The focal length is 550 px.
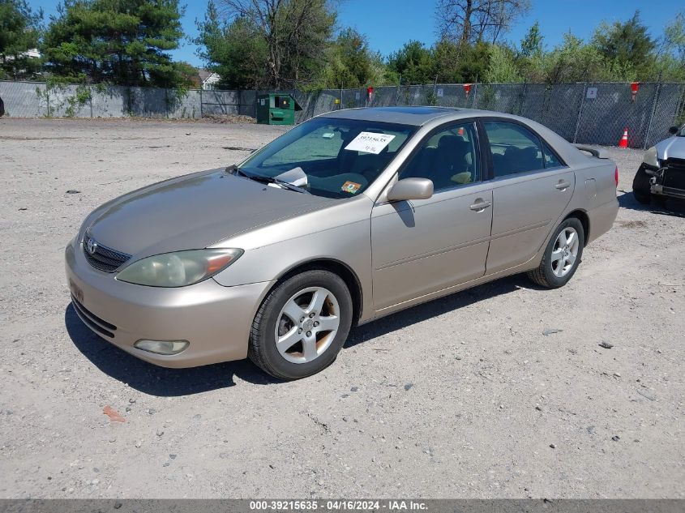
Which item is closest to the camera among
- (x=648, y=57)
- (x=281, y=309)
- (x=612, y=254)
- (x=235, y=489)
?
(x=235, y=489)

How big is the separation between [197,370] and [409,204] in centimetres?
181

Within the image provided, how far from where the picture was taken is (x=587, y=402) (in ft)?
11.2

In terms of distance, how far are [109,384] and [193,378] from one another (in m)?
0.50

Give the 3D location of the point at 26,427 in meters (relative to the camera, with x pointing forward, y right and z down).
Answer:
(2.93, -1.68, 0.91)

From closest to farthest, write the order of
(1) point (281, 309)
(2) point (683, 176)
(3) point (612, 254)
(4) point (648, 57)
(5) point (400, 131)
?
(1) point (281, 309) → (5) point (400, 131) → (3) point (612, 254) → (2) point (683, 176) → (4) point (648, 57)

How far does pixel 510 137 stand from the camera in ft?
15.6

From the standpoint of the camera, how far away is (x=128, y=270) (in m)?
3.15

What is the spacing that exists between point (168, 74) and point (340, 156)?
37.5m

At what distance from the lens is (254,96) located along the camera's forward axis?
128 feet

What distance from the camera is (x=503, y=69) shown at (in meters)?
28.7

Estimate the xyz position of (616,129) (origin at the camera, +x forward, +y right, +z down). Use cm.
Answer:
(2058, 1021, -474)

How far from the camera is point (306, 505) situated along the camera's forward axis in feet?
8.22

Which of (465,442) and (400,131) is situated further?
(400,131)

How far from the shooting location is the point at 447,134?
429cm

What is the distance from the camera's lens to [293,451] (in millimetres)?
2867

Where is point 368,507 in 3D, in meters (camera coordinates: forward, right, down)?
(2.51, 0.12, 1.14)

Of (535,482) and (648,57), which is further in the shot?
(648,57)

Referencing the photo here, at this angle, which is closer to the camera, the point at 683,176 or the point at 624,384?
the point at 624,384

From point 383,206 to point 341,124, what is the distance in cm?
119

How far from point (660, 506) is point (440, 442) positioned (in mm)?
1054

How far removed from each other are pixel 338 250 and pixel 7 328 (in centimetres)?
252

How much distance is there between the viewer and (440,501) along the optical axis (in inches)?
101
